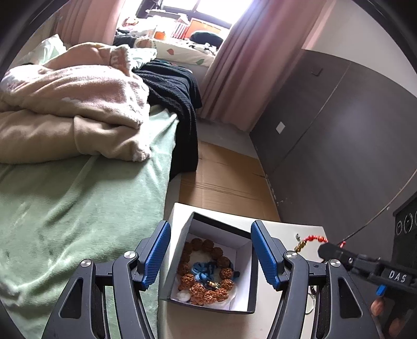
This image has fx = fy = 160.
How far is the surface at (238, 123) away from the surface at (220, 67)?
Around 0.620 m.

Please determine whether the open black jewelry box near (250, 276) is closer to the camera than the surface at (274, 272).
No.

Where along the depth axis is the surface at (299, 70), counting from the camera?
Around 1.002 m.

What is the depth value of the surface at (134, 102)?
Around 0.322 m.

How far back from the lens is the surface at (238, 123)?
Around 1.560 m.

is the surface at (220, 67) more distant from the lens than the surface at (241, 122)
No.

